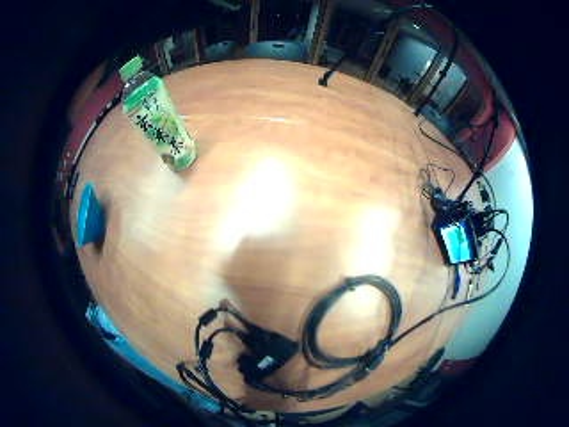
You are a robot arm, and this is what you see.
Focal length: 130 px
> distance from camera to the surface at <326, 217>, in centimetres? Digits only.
17.3
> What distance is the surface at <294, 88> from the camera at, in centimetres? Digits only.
30.7
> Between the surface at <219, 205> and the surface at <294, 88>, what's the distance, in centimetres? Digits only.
38.4
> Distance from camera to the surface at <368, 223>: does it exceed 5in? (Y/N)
Y
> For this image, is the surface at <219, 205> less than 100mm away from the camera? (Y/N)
N
